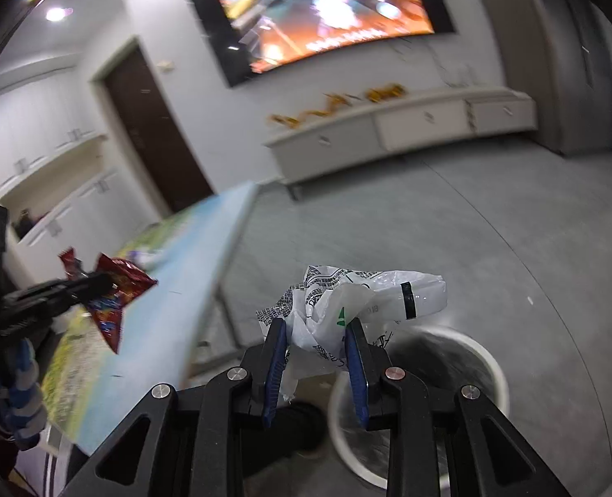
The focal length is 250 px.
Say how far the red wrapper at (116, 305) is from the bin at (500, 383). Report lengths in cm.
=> They're about 43.7 centimetres apart.
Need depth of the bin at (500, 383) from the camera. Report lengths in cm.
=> Somewhere near 22.3 centimetres.
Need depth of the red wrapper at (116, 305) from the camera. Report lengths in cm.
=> Its depth is about 16.3 centimetres.
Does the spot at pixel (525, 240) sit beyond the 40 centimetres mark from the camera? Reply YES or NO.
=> YES
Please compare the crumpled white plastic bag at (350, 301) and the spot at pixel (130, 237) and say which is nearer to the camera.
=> The crumpled white plastic bag at (350, 301) is closer.
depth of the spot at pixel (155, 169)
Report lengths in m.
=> The camera is 2.328 metres from the spot at pixel (155, 169).
